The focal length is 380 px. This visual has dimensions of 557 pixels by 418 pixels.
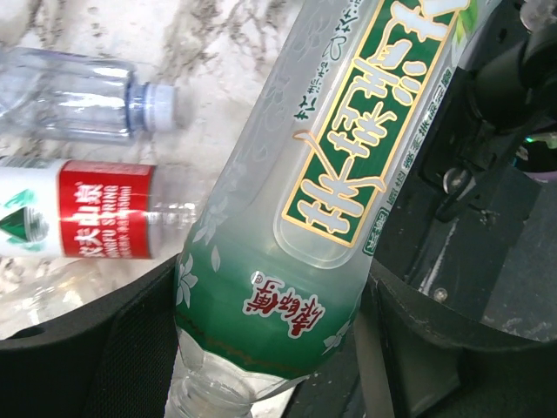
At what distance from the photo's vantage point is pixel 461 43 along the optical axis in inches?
4.21

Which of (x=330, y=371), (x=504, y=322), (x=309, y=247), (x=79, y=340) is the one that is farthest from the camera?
(x=504, y=322)

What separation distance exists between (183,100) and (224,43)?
0.06m

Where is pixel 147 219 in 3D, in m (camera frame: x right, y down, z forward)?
(-0.078, 0.006, 0.225)

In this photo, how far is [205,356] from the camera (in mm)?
108

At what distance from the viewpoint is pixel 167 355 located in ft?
0.38

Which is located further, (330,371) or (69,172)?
(330,371)

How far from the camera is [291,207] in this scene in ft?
0.34

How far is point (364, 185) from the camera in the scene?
0.10m

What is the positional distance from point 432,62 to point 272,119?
4.8 centimetres

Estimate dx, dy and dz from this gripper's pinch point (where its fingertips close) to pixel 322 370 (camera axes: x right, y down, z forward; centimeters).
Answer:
(3.9, 10.9, 15.0)

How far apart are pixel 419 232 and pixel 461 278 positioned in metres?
0.06

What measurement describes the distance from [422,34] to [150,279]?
0.342 ft

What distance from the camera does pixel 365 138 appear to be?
103mm

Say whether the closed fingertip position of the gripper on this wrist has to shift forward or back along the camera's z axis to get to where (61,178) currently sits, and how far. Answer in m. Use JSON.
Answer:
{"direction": "forward", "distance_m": 0.072}

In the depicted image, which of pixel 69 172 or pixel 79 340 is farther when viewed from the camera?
pixel 69 172

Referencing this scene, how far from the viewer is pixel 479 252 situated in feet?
1.07

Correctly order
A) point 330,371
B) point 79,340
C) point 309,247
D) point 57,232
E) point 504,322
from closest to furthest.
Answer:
point 79,340, point 309,247, point 57,232, point 330,371, point 504,322

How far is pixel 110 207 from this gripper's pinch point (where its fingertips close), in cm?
12.0

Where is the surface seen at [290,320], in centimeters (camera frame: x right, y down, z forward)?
(0.3, 3.0, 10.1)

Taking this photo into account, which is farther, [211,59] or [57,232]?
[211,59]

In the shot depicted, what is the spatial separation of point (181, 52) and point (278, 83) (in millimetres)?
209

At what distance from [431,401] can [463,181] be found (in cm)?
28.6

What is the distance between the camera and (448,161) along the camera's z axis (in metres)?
0.32

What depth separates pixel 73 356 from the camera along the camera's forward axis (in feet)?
0.21

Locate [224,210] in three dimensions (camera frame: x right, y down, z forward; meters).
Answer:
(-0.015, 0.000, 0.109)

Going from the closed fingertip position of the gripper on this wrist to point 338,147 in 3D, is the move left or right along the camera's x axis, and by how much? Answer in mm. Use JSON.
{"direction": "right", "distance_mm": 20}
